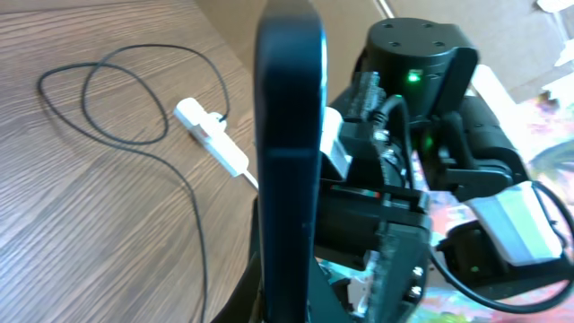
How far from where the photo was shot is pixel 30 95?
1.412 ft

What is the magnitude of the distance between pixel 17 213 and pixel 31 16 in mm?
344

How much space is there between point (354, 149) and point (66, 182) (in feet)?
1.46

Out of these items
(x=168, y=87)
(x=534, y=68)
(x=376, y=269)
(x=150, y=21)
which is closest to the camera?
(x=376, y=269)

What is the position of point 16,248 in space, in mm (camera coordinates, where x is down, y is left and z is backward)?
(103, 324, -345)

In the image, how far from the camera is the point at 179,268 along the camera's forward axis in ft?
1.60

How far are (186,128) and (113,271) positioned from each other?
1.056ft

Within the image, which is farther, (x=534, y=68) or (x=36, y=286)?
(x=534, y=68)

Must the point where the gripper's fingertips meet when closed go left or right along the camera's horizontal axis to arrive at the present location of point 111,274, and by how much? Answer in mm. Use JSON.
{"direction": "left", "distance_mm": 248}

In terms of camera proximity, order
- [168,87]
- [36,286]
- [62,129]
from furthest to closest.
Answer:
[168,87] → [62,129] → [36,286]

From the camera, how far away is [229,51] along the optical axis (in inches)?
36.40

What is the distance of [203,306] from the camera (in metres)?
0.49

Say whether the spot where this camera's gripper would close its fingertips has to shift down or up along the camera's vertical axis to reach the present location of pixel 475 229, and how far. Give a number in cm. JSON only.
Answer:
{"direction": "down", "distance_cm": 5.8}

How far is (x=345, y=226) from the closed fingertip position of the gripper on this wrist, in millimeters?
84

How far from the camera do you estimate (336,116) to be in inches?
5.34

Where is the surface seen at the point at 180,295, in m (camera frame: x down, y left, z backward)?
(0.216, 0.173, -0.468)

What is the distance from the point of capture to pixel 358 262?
0.18 meters

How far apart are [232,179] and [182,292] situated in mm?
273

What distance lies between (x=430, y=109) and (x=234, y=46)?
2.780 ft

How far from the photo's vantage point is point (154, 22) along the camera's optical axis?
71.2cm

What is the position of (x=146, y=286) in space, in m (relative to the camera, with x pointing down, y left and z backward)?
(0.188, 0.213, -0.436)

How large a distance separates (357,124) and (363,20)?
79.7cm

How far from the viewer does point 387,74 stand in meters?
0.19

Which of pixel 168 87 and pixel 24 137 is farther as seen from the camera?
pixel 168 87

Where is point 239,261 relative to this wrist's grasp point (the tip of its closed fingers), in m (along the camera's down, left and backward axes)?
(0.168, 0.096, -0.494)

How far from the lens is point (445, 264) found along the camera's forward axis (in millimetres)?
411

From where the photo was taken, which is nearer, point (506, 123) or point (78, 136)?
point (78, 136)
